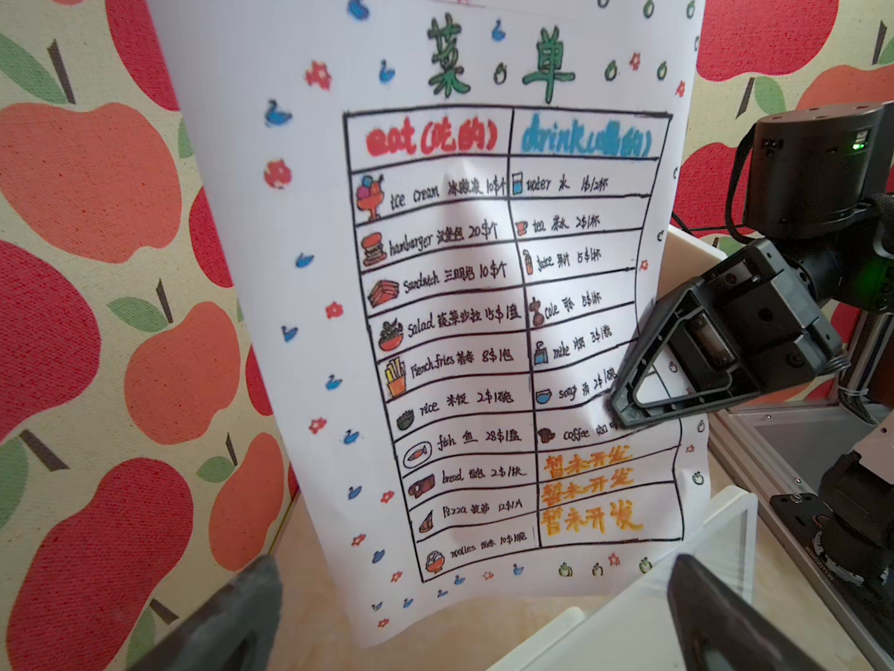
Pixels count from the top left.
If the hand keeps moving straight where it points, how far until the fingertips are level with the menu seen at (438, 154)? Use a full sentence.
To be level with the menu seen at (438, 154), the gripper must still advance 9.0 cm.
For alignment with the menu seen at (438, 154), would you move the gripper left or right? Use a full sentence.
In the photo, the menu seen at (438, 154) is found to the left of the gripper.
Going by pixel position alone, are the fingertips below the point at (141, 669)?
No.
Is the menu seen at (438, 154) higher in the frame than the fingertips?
Yes.
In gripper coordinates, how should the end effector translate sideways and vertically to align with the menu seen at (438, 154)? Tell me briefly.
It's 1.3 cm to the left and 8.2 cm up.
